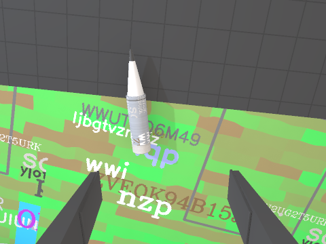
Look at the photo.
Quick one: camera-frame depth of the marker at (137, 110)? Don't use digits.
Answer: two hundred thirty-six millimetres
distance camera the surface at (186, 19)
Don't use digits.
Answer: two hundred twenty-seven millimetres
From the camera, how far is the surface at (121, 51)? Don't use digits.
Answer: two hundred thirty-seven millimetres
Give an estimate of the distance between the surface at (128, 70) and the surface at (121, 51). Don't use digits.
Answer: eighteen millimetres
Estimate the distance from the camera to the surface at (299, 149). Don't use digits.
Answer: two hundred sixty-three millimetres
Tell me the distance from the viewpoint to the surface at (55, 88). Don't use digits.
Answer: two hundred forty-nine millimetres
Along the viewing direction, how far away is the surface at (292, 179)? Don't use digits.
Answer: two hundred seventy-four millimetres
